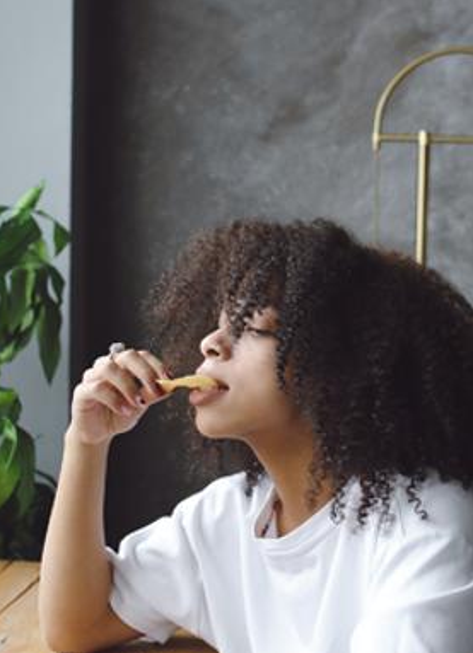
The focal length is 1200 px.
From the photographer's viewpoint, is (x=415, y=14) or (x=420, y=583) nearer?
(x=420, y=583)

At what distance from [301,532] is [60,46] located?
1500 mm

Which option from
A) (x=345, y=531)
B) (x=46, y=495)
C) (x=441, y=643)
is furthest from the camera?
(x=46, y=495)

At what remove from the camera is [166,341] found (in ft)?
5.14

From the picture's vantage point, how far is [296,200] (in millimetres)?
2759

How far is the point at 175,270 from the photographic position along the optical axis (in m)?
1.57

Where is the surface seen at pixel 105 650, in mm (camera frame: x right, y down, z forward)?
(-150, 372, 1385)

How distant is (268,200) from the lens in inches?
109

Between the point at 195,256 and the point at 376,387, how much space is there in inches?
13.1

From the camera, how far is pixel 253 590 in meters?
1.34

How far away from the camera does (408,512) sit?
3.98 ft

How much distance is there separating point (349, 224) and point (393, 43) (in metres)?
0.43

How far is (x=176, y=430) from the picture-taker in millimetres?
2769

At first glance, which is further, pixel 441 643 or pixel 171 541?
pixel 171 541

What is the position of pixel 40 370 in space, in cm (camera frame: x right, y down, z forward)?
(-41, 9, 252)

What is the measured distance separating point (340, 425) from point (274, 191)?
5.02 feet

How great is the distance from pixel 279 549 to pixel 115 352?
0.30 metres

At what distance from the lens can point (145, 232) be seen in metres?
2.75

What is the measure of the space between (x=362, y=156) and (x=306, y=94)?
0.19 metres

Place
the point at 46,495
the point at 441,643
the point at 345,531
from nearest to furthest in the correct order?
the point at 441,643, the point at 345,531, the point at 46,495

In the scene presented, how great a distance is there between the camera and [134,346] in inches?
108

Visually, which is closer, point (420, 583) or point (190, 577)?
point (420, 583)

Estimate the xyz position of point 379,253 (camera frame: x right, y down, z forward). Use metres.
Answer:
(0.17, -0.08, 1.38)
